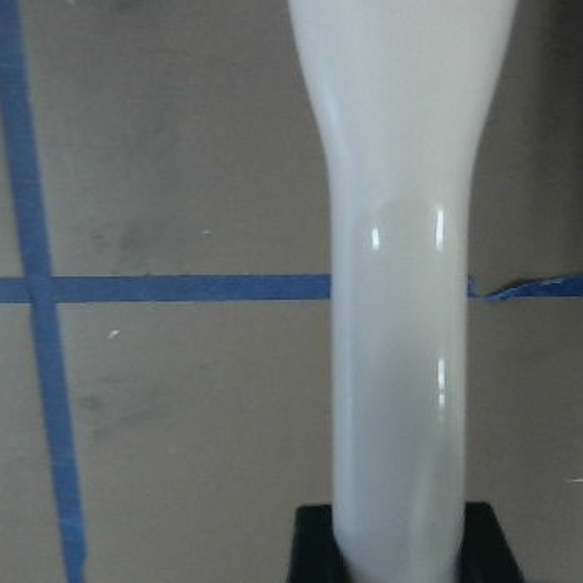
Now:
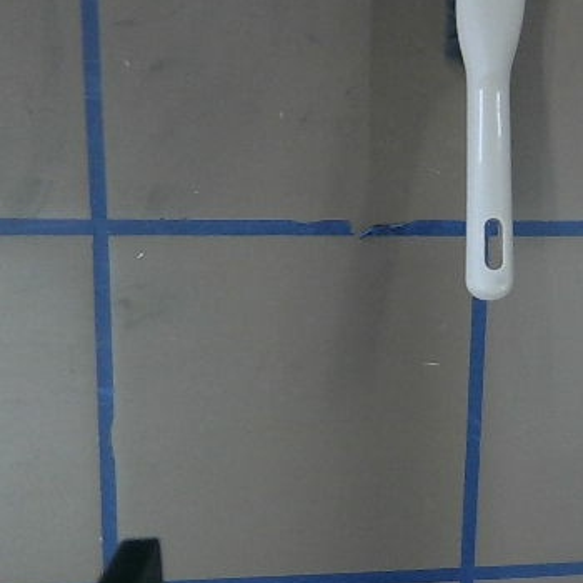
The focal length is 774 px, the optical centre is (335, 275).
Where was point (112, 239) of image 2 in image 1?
[63, 307]
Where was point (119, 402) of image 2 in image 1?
[94, 535]
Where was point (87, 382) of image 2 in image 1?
[43, 510]
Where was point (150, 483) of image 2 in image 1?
out of view
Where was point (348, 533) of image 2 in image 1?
out of view
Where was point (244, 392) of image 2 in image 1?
[285, 520]
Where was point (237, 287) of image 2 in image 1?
[275, 378]
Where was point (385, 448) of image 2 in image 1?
out of view
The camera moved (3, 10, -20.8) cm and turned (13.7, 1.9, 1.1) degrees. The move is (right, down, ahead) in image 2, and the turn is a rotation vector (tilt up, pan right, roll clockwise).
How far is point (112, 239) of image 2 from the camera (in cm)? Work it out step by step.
Same point in image 1: (63, 307)
Lens distortion: small
Without the rotation = (63, 307) rotated by (-13.7, -1.9, -1.1) degrees = (24, 505)
Parallax in y = 505 − 239 = 266 px
Pixels from centre = 505 − 275 = 230 px
Depth = (focal length × move down − pixels from centre × move ahead) / parallax = (774 × 10 − 230 × (-20.8)) / 266 = (7740 − (-4784)) / 266 = 12524 / 266 = 47.1 cm
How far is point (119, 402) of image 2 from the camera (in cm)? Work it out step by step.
Same point in image 1: (94, 535)
Lens distortion: small
Without the rotation = (94, 535) rotated by (-13.7, -1.9, -1.1) degrees = (41, 774)
Parallax in y = 774 − 402 = 372 px
Pixels from centre = 774 − 275 = 499 px
Depth = (focal length × move down − pixels from centre × move ahead) / parallax = (774 × 10 − 499 × (-20.8)) / 372 = (7740 − (-10379.2)) / 372 = 18119.2 / 372 = 48.7 cm
